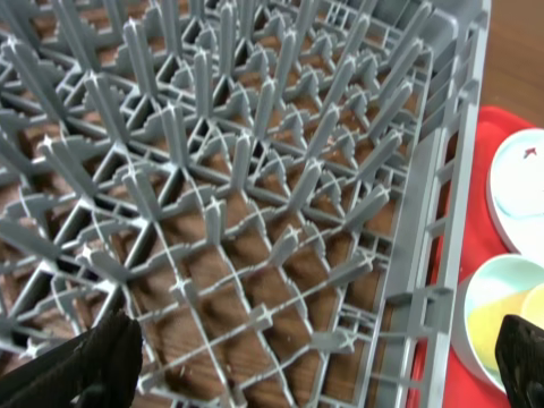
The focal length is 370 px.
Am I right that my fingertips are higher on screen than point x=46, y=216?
Nope
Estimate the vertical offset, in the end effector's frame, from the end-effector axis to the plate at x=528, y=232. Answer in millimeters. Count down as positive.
127
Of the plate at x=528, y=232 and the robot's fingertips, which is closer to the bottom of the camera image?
The robot's fingertips
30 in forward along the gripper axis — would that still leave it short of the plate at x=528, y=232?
Nope
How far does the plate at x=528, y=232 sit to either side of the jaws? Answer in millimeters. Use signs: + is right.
225
